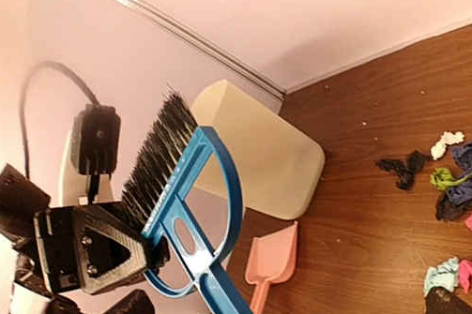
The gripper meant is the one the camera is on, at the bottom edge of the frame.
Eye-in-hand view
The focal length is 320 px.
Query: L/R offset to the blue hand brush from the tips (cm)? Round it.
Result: 5 cm left
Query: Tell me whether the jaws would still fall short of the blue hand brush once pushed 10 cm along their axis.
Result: no
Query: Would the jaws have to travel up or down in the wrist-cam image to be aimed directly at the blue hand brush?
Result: up
